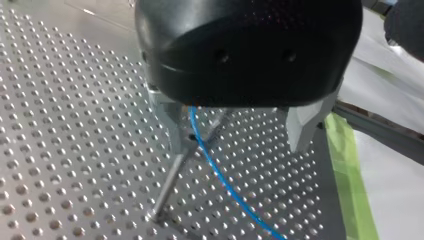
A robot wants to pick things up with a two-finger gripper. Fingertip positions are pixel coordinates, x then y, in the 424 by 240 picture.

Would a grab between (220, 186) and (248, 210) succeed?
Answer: No

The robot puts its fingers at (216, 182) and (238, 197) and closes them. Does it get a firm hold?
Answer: No

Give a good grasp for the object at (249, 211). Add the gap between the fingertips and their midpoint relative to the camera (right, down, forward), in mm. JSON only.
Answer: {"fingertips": [[217, 194], [236, 184]], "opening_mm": 30, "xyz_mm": [14, 69, 348]}

